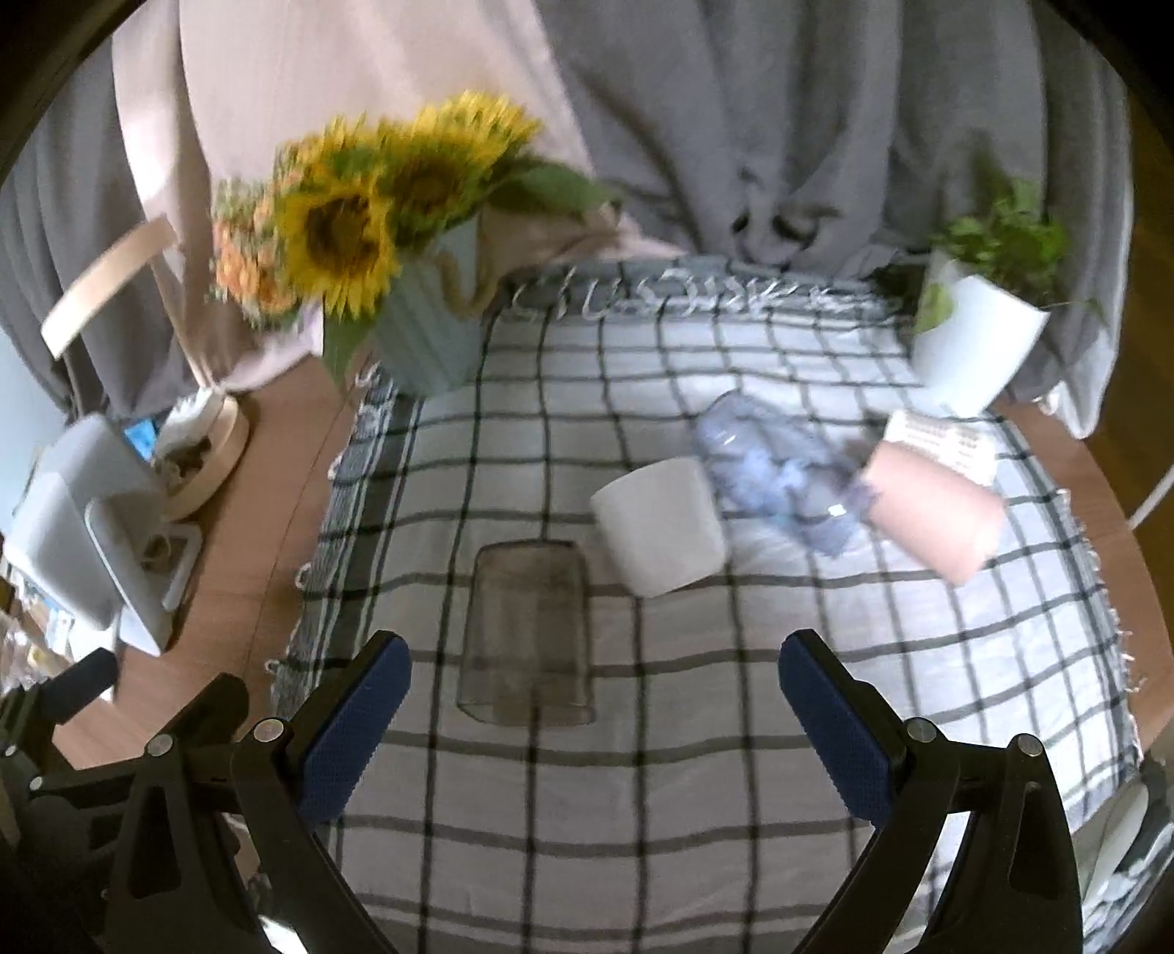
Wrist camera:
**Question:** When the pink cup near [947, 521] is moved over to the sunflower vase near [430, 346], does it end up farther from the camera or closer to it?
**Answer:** farther

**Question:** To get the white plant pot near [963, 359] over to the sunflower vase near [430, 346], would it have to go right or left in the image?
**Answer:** left

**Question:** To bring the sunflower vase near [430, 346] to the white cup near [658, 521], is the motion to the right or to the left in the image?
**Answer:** right

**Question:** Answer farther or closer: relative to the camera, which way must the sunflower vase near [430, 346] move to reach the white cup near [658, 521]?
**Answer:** closer

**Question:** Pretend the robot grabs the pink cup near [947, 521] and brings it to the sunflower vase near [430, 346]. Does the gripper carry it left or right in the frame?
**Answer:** left

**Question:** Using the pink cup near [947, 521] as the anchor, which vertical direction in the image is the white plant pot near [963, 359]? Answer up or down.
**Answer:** up

